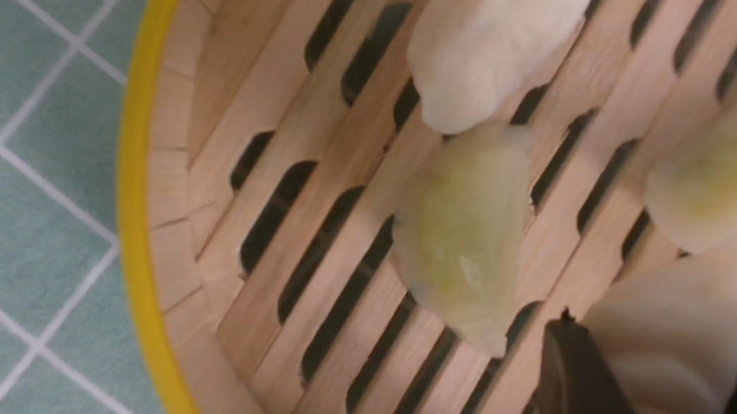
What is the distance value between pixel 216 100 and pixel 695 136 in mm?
132

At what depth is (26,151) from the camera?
0.673 feet

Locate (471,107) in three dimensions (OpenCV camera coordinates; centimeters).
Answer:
(2.6, -2.5, 16.3)

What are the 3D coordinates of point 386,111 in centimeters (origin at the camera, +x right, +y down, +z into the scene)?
(0.5, -2.6, 17.6)

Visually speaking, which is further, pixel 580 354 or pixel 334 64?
pixel 334 64

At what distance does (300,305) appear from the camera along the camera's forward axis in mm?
179

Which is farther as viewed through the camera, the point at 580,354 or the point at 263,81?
the point at 263,81

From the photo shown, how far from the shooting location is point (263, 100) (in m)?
0.177

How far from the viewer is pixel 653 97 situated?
17.7cm

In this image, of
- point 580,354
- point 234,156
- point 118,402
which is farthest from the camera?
point 118,402

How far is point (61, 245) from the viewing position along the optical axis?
0.205 m

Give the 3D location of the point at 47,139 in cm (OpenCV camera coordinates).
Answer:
(-10.1, -2.1, 20.5)

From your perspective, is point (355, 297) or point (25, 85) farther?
point (25, 85)

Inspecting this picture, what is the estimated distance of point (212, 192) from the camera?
0.175 meters

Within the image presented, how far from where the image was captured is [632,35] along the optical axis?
0.584 ft

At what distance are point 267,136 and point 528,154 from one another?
0.072 m

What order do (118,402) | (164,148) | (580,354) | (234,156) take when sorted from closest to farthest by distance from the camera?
(580,354) < (164,148) < (234,156) < (118,402)

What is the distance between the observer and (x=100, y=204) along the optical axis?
0.672ft

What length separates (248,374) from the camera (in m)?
0.175

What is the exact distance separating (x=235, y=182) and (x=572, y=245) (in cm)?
9.5

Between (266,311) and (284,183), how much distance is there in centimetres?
3.6

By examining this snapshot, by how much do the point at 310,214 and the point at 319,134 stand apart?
2.2 centimetres

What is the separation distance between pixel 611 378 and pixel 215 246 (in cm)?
11.5
